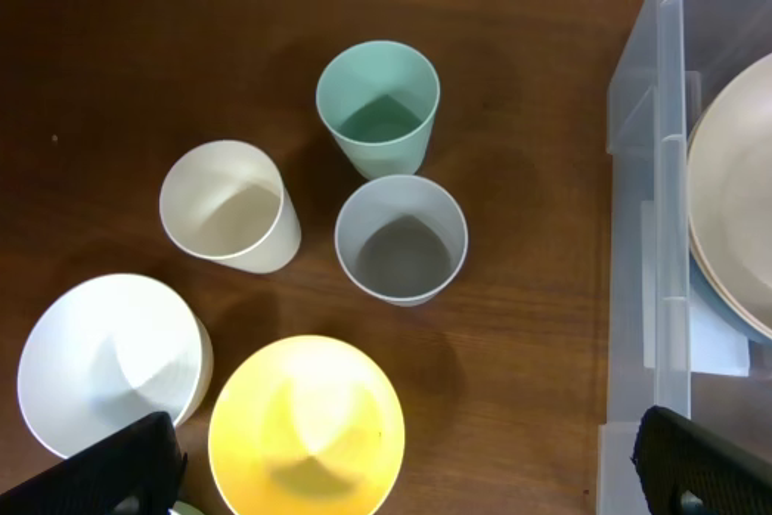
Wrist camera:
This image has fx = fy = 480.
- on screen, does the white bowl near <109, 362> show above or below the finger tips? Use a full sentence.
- The white bowl near <109, 362> appears above the finger tips in the image.
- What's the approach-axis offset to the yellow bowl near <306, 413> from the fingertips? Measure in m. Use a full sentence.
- The forward offset of the yellow bowl near <306, 413> from the gripper's fingertips along the gripper's pointing direction is 0.18m.
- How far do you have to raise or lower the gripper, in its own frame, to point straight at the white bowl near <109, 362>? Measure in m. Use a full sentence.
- In gripper coordinates, the vertical correction needed to align with the white bowl near <109, 362> is 0.14m down.
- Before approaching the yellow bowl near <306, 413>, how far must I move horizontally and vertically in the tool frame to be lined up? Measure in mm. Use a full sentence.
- The in-plane displacement from the gripper axis to the yellow bowl near <306, 413> amounts to 74mm to the left and 167mm down.
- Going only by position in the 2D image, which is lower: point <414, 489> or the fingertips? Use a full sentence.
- In the 2D image, point <414, 489> appears lower than the fingertips.
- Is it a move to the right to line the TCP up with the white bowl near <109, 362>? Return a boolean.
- false
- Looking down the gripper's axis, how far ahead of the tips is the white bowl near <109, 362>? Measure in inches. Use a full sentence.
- Along where the gripper points, the separation between its tips and the white bowl near <109, 362> is 8in.
